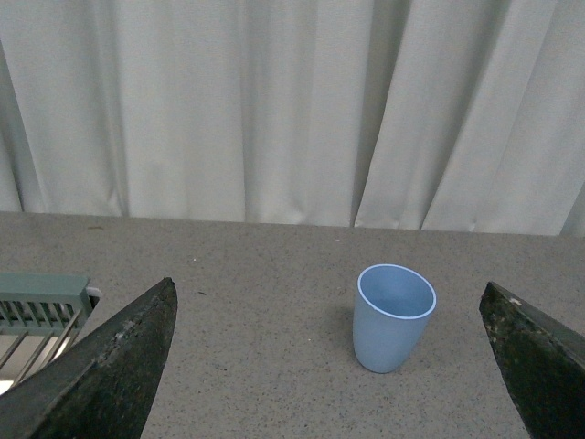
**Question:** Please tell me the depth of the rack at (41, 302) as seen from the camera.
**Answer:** 481 mm

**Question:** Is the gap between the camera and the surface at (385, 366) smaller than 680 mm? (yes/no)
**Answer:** Yes

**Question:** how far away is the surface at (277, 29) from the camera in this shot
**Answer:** 506 mm

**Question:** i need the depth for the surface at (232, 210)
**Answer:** 651 mm

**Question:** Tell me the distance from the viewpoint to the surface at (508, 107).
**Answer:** 544 mm

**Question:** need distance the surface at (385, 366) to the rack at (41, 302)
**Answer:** 446 mm

